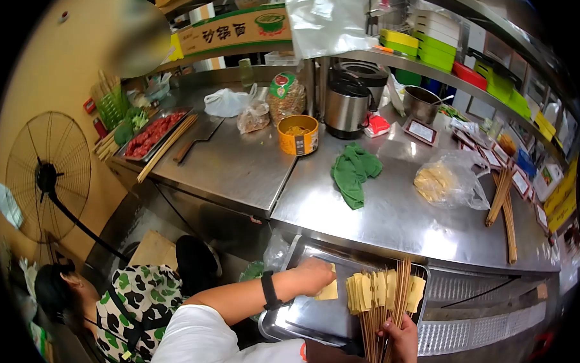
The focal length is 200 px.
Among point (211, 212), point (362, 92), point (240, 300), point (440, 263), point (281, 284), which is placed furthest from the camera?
point (211, 212)

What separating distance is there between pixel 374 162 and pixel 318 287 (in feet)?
1.182

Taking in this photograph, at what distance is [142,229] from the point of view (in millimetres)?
1435

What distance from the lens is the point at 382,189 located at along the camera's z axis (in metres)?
0.498

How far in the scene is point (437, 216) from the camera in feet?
1.368

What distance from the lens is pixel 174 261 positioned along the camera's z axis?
0.803 meters

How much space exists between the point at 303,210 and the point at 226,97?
0.627 metres

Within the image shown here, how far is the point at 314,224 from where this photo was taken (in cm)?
44.4

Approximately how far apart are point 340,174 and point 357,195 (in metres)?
0.069

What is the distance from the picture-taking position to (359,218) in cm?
44.7

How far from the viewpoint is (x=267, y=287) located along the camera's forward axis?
0.320 m

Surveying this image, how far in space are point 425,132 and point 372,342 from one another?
745mm

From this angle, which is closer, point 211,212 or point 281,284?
point 281,284

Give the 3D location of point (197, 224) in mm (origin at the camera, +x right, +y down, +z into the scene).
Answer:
(-529, 239, 1017)

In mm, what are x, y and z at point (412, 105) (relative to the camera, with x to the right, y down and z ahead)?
(545, -344, 706)

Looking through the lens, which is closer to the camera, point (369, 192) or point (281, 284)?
point (281, 284)

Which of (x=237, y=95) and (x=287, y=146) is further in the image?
(x=237, y=95)

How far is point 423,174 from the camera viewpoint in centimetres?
47.7

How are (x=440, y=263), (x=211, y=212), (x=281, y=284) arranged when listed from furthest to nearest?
(x=211, y=212), (x=440, y=263), (x=281, y=284)

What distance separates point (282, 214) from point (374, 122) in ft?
1.486

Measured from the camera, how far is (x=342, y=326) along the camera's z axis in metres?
0.375

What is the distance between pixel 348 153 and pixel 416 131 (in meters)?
0.393

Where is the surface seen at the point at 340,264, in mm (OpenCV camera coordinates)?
(135, 219, 478)
